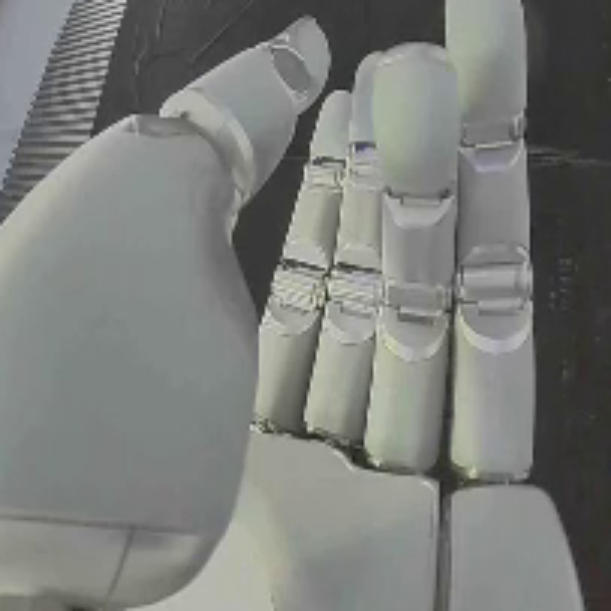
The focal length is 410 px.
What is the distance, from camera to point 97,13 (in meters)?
1.05

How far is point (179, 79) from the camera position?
879 millimetres

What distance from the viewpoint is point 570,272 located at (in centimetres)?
66.2

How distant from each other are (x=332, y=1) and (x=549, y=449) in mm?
819

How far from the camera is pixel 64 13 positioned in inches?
44.11

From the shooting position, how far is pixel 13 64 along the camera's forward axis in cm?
113.7

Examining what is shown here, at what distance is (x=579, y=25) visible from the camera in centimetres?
63.3

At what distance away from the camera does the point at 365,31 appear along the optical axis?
76.0cm

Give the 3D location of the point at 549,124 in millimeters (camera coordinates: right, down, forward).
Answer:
(452, -235, 655)

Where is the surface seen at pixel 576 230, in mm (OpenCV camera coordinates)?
(488, -83, 659)

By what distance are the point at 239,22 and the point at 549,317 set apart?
0.82 metres

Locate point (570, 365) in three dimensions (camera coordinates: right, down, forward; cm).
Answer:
(46.0, 10.1, 65.5)

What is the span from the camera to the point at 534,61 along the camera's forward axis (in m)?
0.66

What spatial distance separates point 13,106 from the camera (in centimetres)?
108.8
